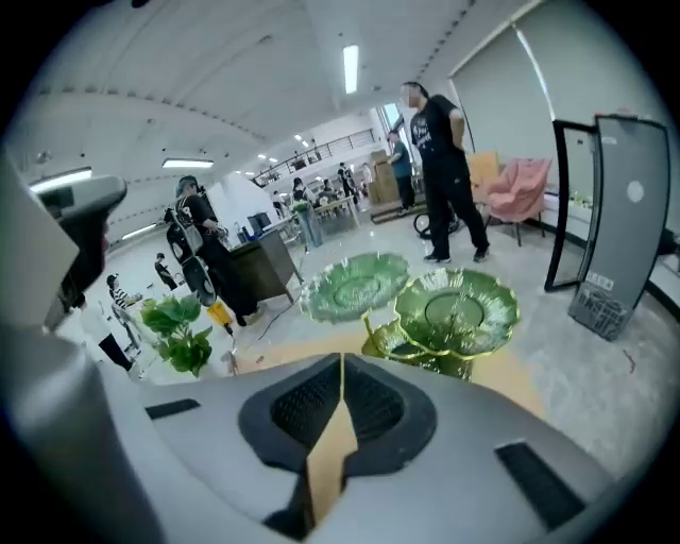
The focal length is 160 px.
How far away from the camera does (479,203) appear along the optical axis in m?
1.99

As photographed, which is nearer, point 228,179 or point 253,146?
point 253,146

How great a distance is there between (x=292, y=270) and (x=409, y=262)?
135.4 centimetres

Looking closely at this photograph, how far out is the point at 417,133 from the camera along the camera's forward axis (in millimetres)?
937

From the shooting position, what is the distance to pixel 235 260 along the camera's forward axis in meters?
1.47

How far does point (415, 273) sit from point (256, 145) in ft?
14.14

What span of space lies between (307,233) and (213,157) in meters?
2.91

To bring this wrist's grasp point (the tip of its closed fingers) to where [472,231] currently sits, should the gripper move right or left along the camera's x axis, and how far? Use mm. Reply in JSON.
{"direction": "right", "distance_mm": 1137}

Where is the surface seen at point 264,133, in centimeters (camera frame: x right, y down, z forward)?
(-175.9, -314.8, 270.6)

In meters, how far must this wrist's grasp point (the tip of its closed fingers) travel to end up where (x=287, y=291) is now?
1.65

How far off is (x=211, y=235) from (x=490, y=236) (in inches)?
115.78

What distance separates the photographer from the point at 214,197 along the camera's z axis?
149.36 inches

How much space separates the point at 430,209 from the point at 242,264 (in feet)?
6.16

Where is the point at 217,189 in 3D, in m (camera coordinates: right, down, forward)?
(-3.684, -2.473, 3.703)

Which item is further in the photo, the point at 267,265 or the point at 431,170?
the point at 267,265

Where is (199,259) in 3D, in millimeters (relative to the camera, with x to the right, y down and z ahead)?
(-1178, -114, 1061)

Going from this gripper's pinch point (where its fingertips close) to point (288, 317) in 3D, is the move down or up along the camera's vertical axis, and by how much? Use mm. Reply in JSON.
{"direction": "down", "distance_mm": 380}

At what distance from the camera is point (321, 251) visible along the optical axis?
308.1 centimetres

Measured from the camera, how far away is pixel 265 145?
3.01 meters

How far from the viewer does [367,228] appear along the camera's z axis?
342.0 cm

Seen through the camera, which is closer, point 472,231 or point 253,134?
point 472,231

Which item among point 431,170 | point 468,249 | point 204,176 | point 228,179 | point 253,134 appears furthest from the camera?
point 228,179

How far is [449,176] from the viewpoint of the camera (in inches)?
37.32

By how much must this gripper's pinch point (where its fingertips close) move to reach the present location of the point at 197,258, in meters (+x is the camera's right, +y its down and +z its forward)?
(-1.181, -0.175, 0.939)

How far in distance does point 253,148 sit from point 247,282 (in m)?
3.59

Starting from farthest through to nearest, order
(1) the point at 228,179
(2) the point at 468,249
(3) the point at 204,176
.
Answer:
1. (1) the point at 228,179
2. (3) the point at 204,176
3. (2) the point at 468,249

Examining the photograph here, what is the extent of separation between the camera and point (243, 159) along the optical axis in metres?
3.23
